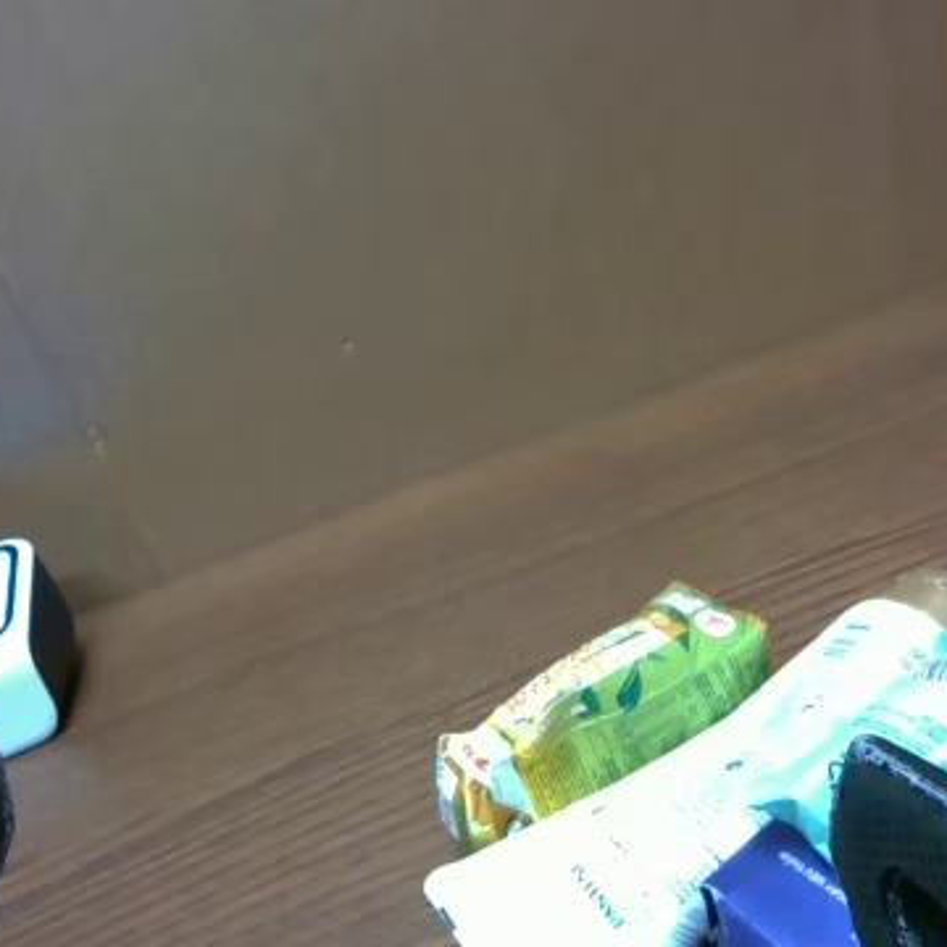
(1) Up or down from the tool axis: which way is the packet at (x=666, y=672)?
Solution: down
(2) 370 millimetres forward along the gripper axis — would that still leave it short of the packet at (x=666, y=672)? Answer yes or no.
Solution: no
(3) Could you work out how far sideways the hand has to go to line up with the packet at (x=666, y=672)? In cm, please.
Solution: right by 9.0 centimetres
